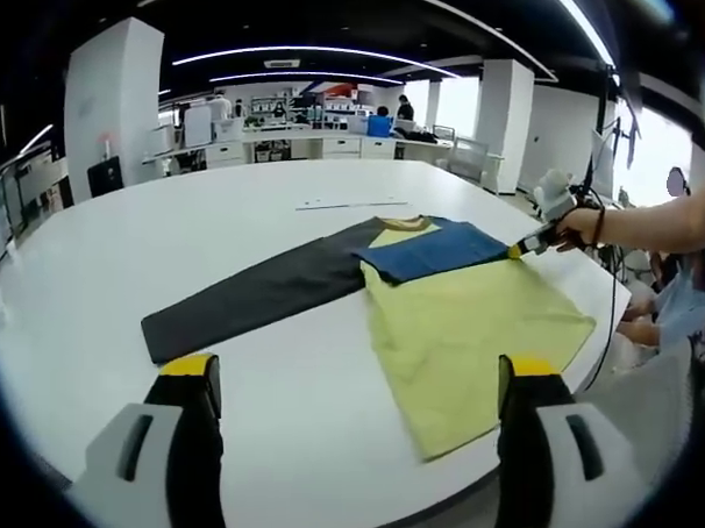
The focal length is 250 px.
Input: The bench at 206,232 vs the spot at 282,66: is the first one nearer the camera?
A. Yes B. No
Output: A
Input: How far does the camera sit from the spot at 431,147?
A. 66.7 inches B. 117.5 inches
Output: B
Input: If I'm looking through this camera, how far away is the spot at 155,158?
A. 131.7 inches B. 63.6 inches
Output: B
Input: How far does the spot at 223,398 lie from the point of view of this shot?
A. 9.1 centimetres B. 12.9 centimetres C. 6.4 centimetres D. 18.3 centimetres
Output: D
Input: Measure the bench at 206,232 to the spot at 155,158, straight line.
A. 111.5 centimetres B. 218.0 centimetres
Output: B
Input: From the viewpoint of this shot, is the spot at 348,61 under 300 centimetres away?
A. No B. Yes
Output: A
